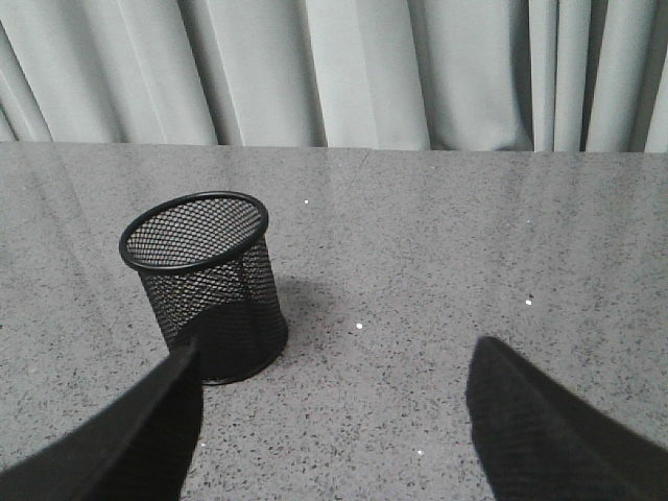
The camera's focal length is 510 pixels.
Q: Which of these two is further from the camera: the spot at pixel column 292, row 219, the spot at pixel column 236, row 96? Answer in a sentence.
A: The more distant is the spot at pixel column 236, row 96.
Q: How far does the camera sit from the spot at pixel column 397, row 216 in cm? Answer in a sentence.
A: The camera is 49.2 centimeters from the spot at pixel column 397, row 216.
Q: camera to the spot at pixel column 367, row 88 distance pls
(Unit: cm) Tell me briefly.
A: 59.0 centimeters, roughly.
Q: What distance is the spot at pixel column 483, row 459 from the camera at in cm? Tell me briefly.
A: 10.6 centimeters from the camera.
Q: I'd like the distance from the camera to the spot at pixel column 522, row 176. (Unit: cm) Tell me briefly.
A: 53.0 centimeters from the camera.
Q: Depth of the spot at pixel column 554, row 146 from the viewer in cm? Tell me briefly.
A: Roughly 57.9 centimeters from the viewpoint.
Q: how far the spot at pixel column 397, row 216 from the spot at pixel column 367, row 88
(Unit: cm) Answer in a sentence.
A: I'd say 18.3 centimeters.
